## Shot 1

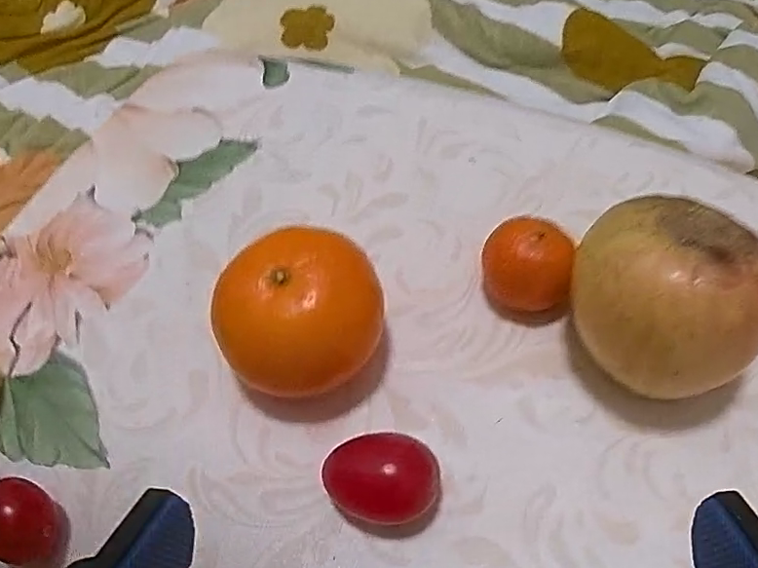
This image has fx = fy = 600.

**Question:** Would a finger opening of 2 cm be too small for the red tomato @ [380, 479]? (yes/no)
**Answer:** Yes

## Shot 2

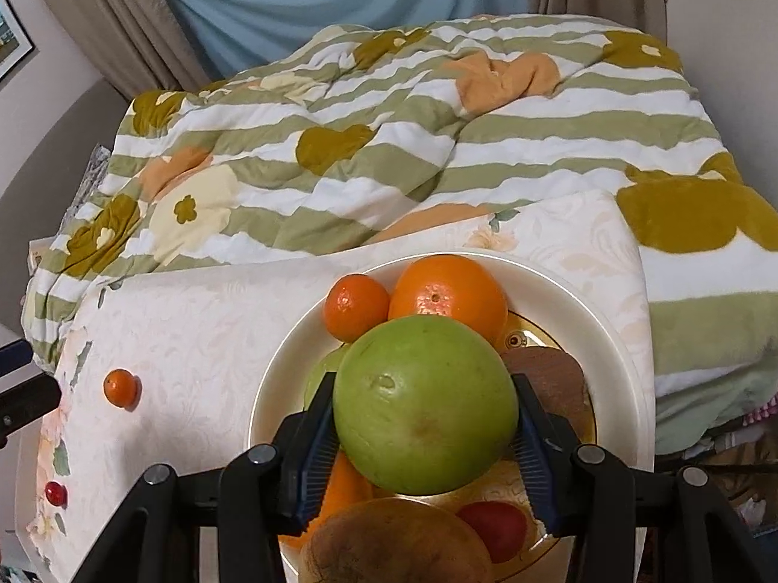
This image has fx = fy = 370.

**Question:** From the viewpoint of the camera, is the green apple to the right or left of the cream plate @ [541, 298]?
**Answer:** Left

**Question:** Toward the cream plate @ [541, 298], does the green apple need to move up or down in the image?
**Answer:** Up

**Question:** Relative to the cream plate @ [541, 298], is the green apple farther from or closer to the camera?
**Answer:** Closer

